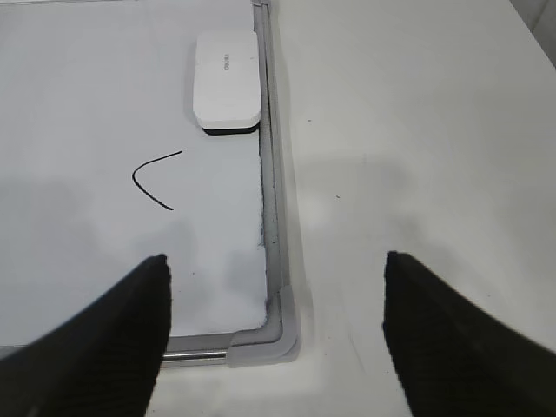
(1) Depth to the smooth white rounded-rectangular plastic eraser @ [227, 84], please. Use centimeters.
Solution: Close to 39.4 centimeters.
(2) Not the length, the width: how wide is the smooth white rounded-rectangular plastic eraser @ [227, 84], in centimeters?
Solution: It measures about 6.1 centimeters.
